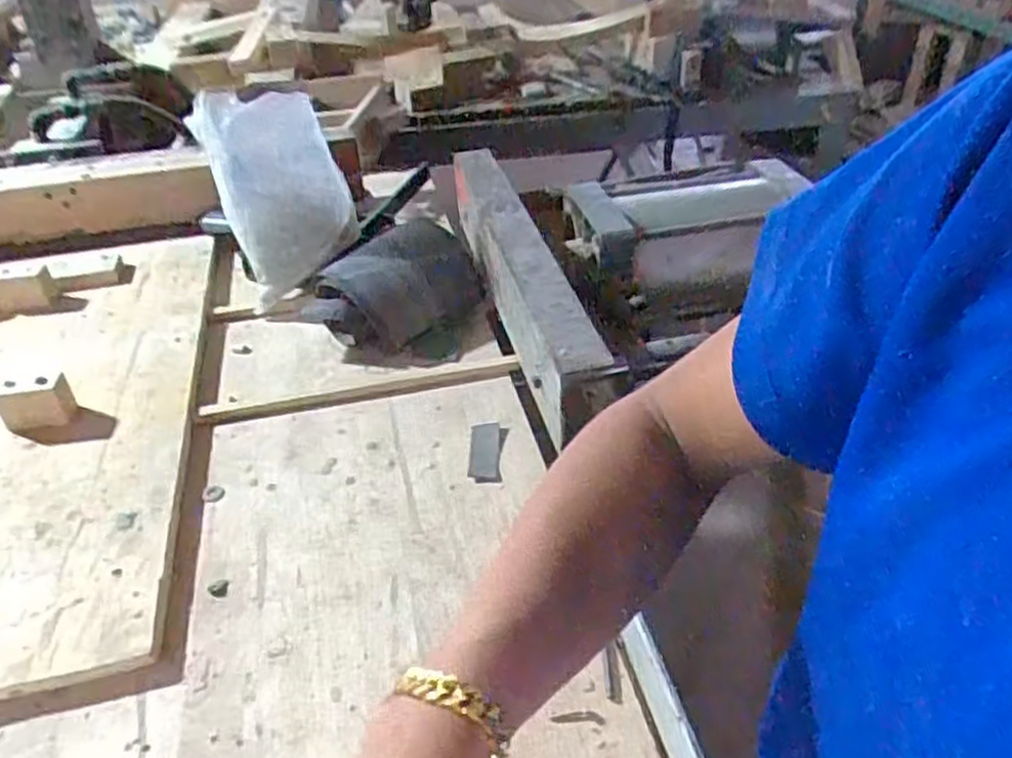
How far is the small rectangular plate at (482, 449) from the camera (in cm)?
72.6
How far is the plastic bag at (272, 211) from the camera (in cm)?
93.8
